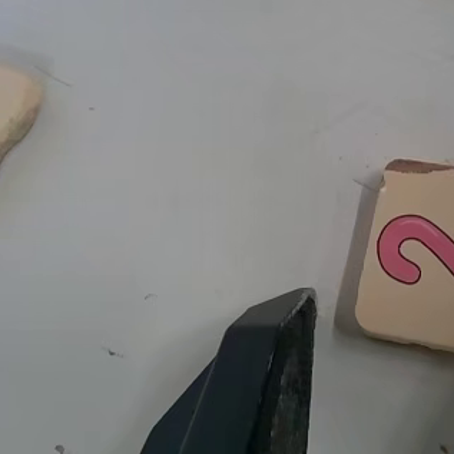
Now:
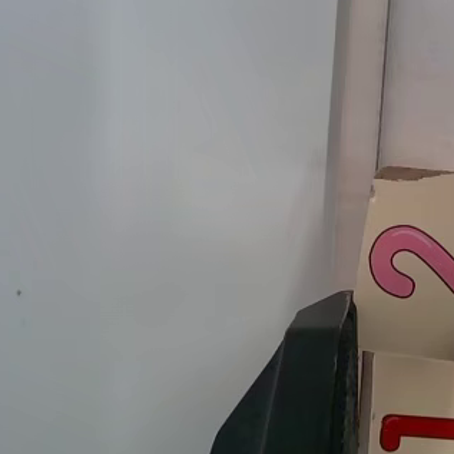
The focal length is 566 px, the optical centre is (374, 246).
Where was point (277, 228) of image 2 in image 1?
out of view
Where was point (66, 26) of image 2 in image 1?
out of view
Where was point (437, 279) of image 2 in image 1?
moved
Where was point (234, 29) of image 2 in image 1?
out of view
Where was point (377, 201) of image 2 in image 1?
moved
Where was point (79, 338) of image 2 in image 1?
out of view
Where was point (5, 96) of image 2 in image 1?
out of view
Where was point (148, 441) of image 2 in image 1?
out of view
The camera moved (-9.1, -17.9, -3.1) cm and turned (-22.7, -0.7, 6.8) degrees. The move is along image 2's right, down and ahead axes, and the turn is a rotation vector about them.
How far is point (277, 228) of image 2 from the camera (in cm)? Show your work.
Same point in image 1: out of view, so can't triangulate
Depth by eye ~ 12.1 cm
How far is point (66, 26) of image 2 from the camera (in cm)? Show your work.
Same point in image 1: out of view, so can't triangulate
Depth by eye ~ 12.0 cm
